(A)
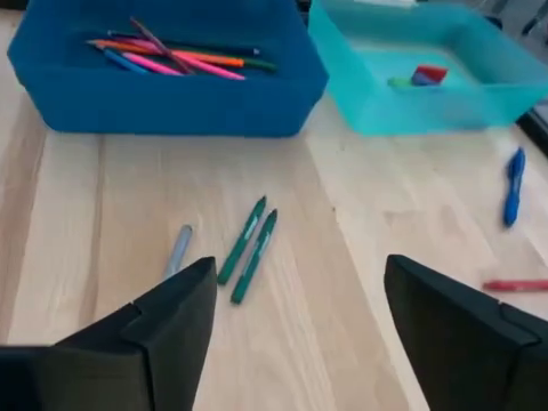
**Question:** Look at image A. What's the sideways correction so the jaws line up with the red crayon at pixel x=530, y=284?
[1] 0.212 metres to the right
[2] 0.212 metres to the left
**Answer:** 1

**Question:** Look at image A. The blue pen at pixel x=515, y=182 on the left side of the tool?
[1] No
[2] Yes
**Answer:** 1

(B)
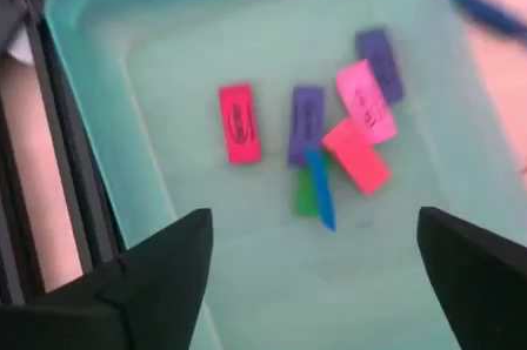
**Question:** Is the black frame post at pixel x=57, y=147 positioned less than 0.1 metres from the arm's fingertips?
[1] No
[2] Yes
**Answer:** 1

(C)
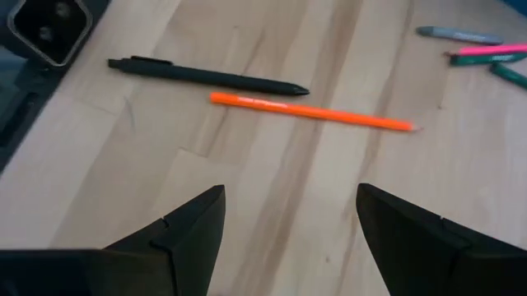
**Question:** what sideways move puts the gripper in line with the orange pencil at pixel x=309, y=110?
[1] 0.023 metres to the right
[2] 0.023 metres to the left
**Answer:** 1

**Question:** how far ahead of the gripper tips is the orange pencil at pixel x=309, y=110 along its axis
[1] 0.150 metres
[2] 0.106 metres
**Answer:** 2

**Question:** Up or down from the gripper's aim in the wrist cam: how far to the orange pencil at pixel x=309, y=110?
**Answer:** 0.012 metres up

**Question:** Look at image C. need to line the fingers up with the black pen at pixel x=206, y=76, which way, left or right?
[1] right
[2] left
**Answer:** 2

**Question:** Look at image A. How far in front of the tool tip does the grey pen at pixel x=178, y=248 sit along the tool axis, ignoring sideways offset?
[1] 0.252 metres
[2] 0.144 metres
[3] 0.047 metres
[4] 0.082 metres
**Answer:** 2

